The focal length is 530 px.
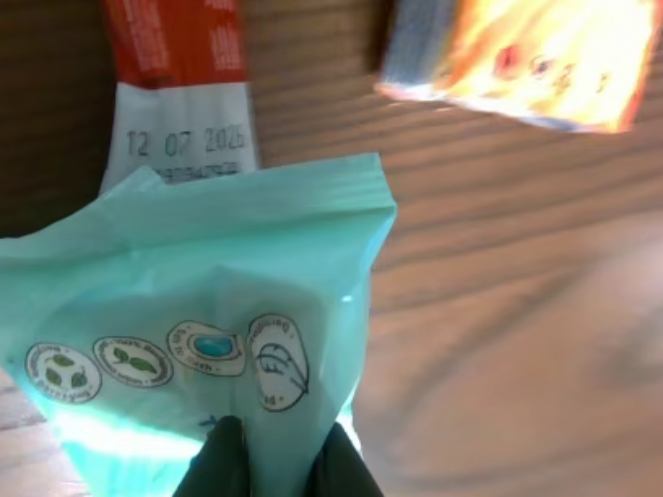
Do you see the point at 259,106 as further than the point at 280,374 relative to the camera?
Yes

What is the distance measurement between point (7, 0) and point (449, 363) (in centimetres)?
13.7

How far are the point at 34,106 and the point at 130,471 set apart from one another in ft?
0.248

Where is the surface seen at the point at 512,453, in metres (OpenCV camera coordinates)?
(0.061, 0.069, 0.181)

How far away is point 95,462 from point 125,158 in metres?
0.063

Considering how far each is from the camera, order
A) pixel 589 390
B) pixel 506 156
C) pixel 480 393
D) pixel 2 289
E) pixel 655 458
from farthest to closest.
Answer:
pixel 655 458
pixel 589 390
pixel 480 393
pixel 506 156
pixel 2 289

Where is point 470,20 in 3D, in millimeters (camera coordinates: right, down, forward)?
(24, -39, 95)

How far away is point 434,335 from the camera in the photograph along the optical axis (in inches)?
5.96

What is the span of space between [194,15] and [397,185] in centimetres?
6.2

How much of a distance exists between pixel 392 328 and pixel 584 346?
7.5cm

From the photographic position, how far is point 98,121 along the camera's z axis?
3.94 inches

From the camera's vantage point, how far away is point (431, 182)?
0.444ft

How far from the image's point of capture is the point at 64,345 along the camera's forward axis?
0.088 m

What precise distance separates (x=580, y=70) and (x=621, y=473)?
173mm

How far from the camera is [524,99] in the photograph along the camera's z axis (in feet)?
0.343

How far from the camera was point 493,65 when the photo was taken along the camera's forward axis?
0.324 ft

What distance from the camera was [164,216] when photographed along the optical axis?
84 mm

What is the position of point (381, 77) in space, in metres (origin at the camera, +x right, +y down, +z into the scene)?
(0.011, -0.038, 0.120)

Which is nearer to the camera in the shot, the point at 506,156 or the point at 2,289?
the point at 2,289

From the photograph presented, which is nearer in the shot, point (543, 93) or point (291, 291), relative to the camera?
point (291, 291)

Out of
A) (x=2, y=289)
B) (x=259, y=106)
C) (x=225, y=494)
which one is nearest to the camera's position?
(x=225, y=494)

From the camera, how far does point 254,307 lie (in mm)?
84

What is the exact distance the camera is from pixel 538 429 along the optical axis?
0.183 meters
